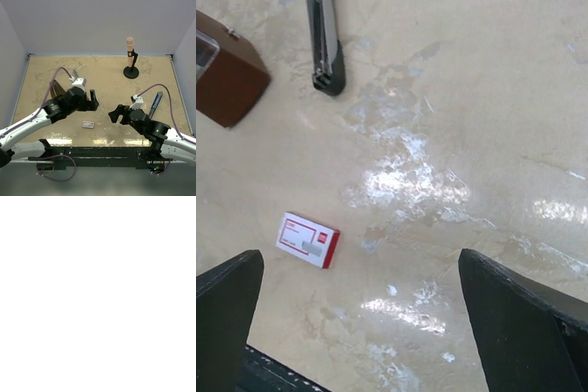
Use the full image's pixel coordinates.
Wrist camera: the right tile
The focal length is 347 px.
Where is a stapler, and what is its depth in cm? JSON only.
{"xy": [324, 44], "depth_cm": 35.3}
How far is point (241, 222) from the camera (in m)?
0.416
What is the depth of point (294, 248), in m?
0.352
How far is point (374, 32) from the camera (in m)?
0.356
